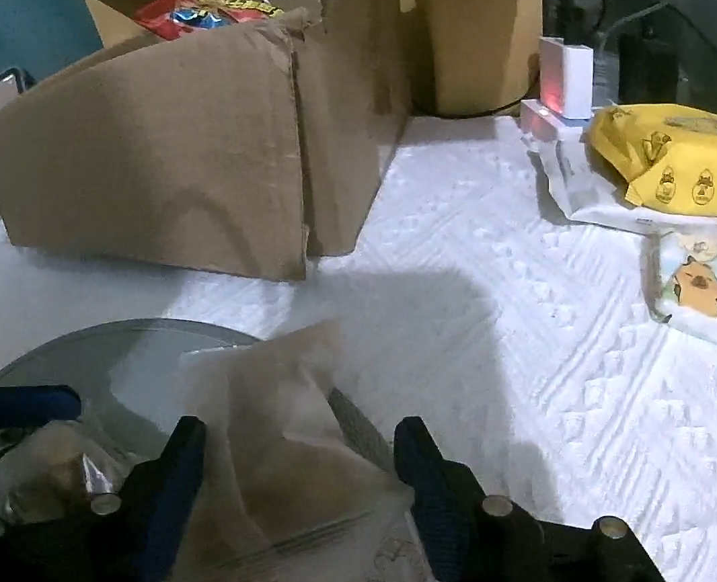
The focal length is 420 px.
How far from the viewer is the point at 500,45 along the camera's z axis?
0.290 metres

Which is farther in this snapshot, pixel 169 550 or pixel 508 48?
pixel 508 48

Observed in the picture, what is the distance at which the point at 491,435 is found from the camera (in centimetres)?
13.8

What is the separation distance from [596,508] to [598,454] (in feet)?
0.067

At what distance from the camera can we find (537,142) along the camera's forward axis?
286mm

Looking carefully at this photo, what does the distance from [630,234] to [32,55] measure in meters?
0.647

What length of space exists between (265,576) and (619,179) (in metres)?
0.254

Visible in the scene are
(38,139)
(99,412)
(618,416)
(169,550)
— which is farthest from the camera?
(38,139)

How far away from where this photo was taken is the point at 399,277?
20.4 cm

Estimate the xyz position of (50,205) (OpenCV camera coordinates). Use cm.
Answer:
(-19.6, -5.9, 21.0)

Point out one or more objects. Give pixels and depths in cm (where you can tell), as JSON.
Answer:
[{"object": "red snack packet", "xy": [198, 13], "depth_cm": 17.4}, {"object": "white charger", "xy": [568, 71], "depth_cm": 24.0}, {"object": "small capybara packet", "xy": [697, 287]}, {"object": "white quilted cover", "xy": [610, 449], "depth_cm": 12.4}, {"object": "yellow packet", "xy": [683, 158]}, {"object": "open cardboard box", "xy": [183, 158], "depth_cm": 16.8}]

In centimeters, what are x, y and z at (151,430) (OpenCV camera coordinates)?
(-8.6, 5.9, 15.2)

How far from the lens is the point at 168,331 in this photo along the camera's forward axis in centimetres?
19.5

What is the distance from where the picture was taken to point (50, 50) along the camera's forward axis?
1.163ft

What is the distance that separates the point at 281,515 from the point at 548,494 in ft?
0.290

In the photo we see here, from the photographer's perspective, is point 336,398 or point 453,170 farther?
point 453,170

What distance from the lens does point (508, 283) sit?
0.191 metres

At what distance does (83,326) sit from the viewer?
20.9 centimetres
